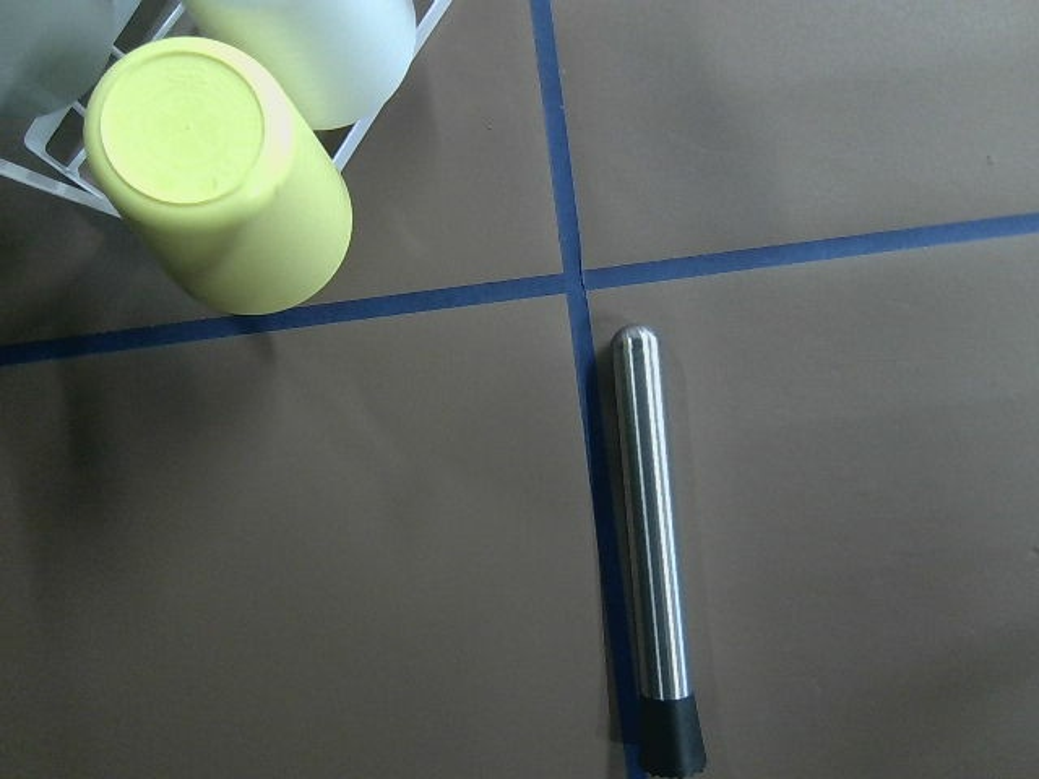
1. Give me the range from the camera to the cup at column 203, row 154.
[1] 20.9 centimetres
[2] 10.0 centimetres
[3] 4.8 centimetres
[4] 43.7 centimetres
[1] 20.9 centimetres
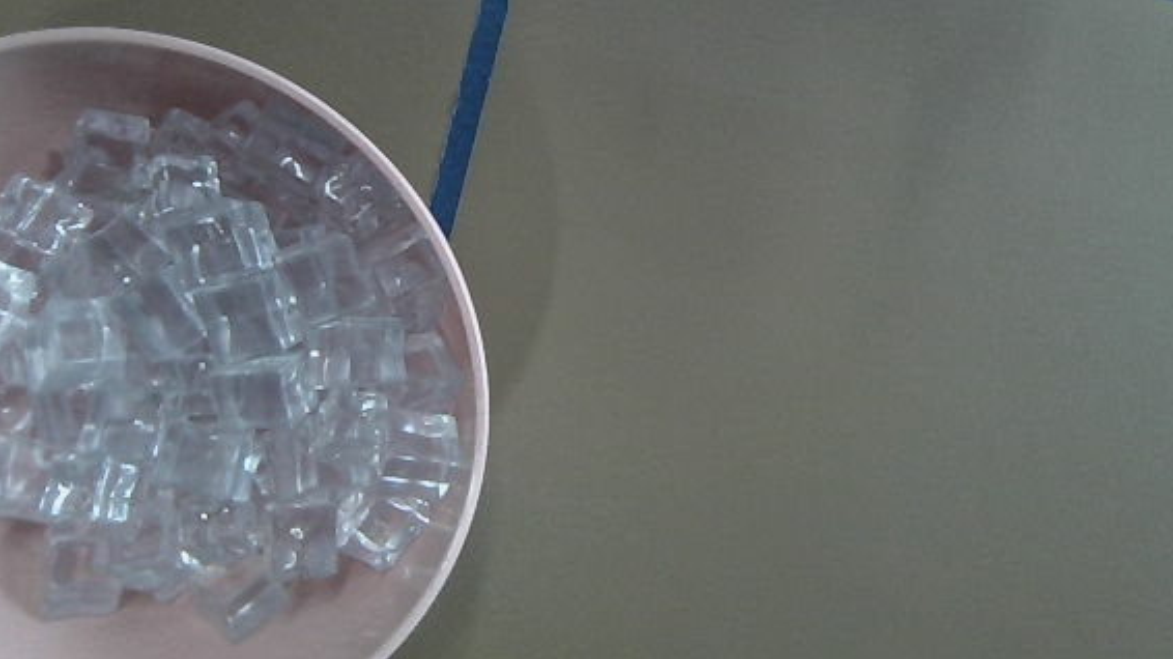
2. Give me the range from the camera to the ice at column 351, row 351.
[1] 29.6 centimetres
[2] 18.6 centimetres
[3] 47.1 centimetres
[1] 29.6 centimetres
